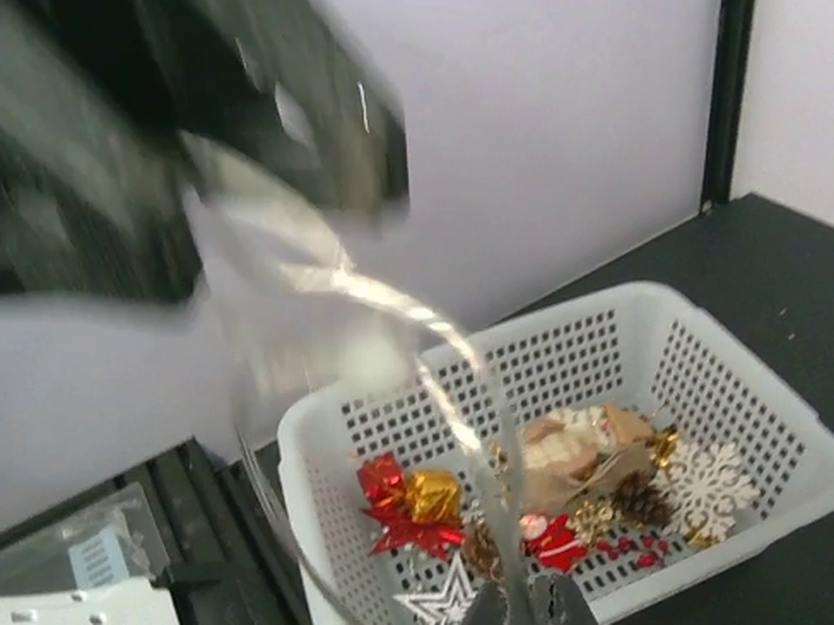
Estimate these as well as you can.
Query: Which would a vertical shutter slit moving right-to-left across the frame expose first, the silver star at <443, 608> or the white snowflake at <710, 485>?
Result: The white snowflake.
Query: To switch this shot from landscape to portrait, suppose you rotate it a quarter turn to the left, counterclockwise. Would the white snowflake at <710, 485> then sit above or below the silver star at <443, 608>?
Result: Above.
